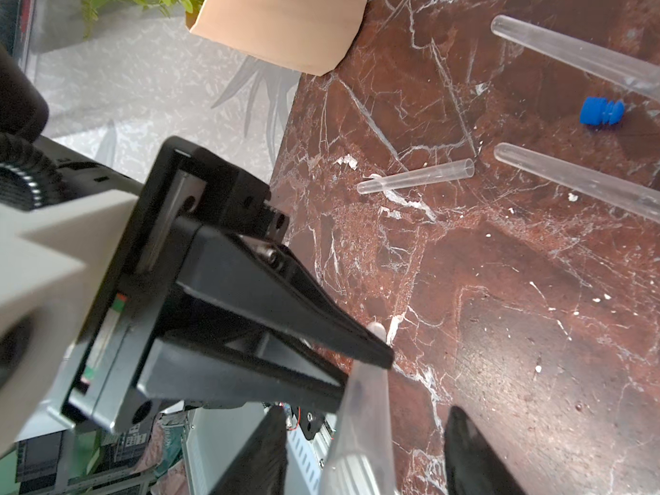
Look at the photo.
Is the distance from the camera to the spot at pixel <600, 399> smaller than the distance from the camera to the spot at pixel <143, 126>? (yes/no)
yes
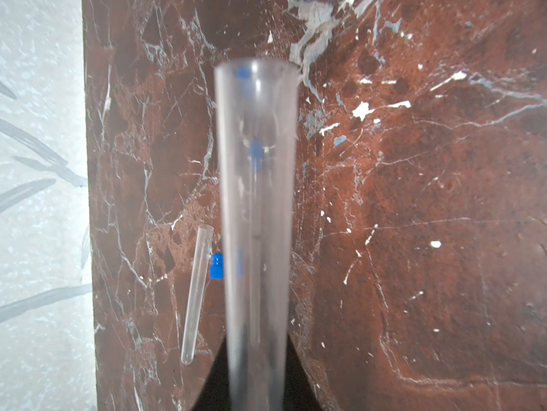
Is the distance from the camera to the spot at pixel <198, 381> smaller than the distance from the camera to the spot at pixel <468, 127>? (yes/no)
no
